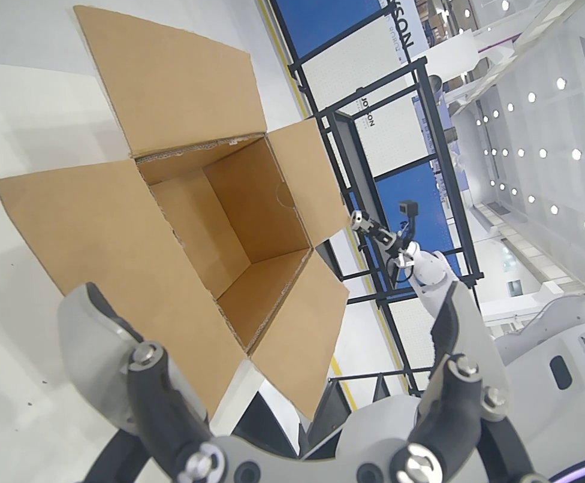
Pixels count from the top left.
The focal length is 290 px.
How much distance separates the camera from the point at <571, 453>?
1.0 ft

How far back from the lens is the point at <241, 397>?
1.6 ft

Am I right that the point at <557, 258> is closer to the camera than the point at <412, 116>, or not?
no

